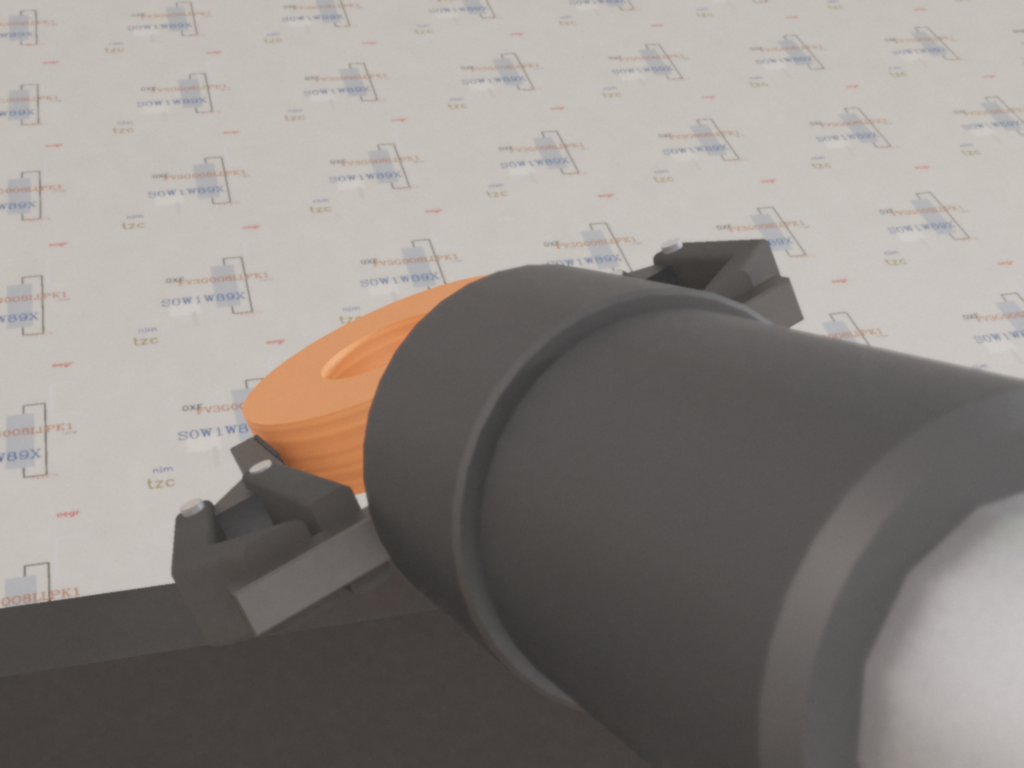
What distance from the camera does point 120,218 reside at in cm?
214.6

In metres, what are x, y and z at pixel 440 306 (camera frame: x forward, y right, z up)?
(0.245, -0.012, 0.013)

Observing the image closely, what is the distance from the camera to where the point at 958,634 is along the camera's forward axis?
0.424ft

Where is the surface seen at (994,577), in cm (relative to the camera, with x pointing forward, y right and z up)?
(13.0, 4.4, -1.7)

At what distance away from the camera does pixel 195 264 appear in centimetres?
207.0

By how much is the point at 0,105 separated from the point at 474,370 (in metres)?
2.356

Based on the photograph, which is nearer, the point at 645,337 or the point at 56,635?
the point at 645,337

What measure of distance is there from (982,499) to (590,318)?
3.13 inches

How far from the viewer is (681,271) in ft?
0.995

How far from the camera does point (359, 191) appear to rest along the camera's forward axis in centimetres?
224.3

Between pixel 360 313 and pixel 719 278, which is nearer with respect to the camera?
pixel 719 278

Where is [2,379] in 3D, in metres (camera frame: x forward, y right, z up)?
(1.854, -0.653, 0.006)

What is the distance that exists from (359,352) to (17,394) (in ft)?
5.267

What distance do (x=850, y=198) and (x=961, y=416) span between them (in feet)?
7.397

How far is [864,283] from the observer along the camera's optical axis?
7.020 feet

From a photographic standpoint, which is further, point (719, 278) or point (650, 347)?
point (719, 278)

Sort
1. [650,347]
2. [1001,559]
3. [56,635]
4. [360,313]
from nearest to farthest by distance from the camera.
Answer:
[1001,559] → [650,347] → [56,635] → [360,313]

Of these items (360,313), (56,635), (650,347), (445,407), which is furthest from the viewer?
(360,313)

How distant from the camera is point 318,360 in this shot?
0.339 m

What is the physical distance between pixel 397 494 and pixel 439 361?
2.2cm

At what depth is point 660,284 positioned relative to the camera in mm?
219

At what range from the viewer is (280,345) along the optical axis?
1943 millimetres

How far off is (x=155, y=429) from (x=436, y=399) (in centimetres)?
163.9
